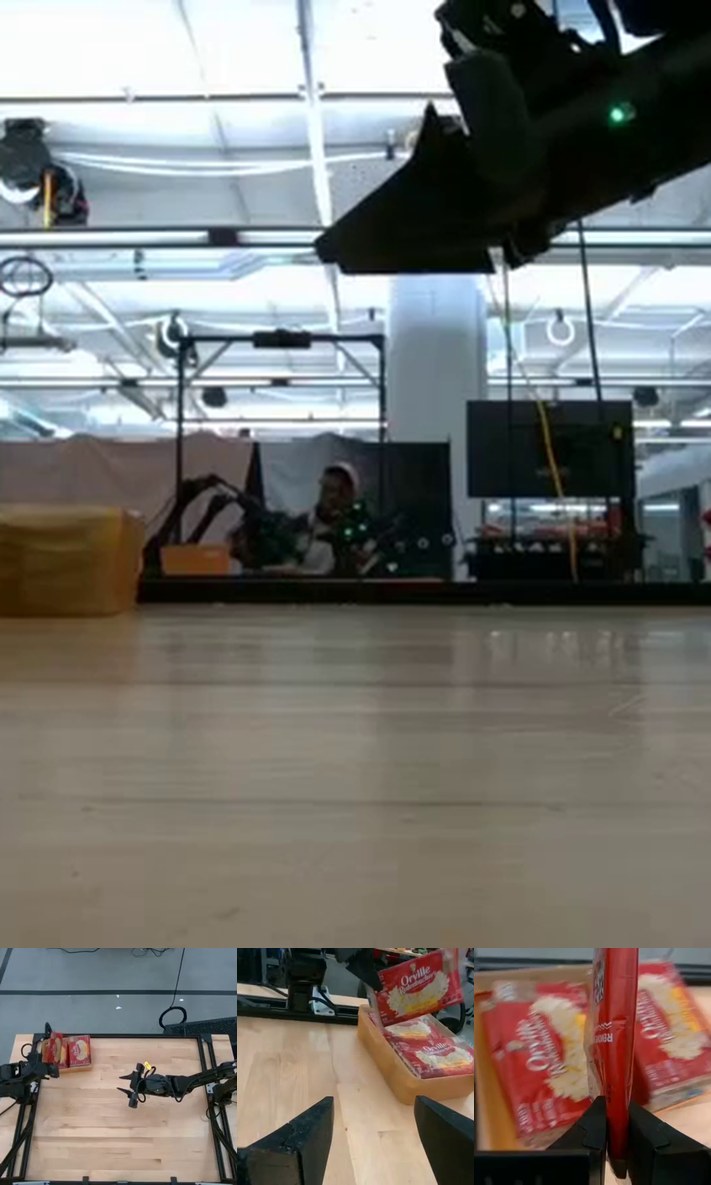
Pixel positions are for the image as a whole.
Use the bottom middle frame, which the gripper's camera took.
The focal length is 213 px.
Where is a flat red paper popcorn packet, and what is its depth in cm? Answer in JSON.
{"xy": [418, 985], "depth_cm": 36.4}
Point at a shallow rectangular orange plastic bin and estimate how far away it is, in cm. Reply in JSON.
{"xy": [405, 1082], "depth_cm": 32.9}
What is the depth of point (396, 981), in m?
0.370
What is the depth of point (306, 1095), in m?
0.327
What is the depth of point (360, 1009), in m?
0.464
